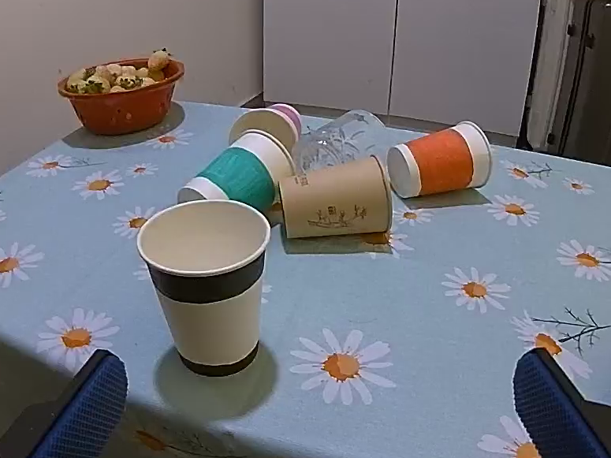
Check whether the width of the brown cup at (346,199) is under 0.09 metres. yes
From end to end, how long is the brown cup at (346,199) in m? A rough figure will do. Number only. 0.09
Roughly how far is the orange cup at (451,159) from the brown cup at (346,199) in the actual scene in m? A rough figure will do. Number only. 0.14
